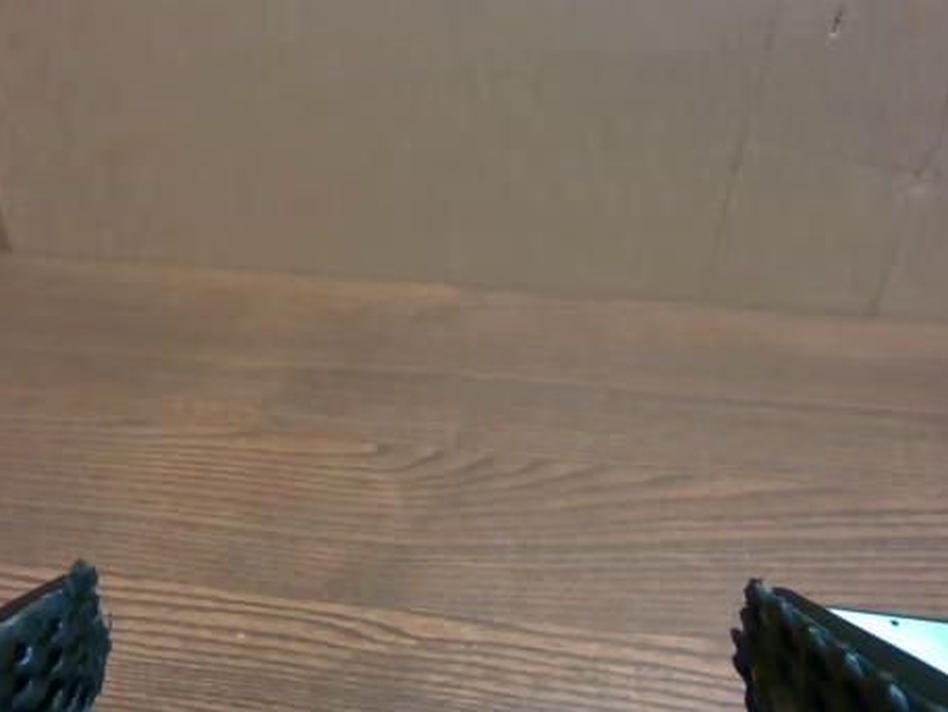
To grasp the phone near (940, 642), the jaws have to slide right.
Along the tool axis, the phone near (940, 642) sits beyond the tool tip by 134 millimetres.
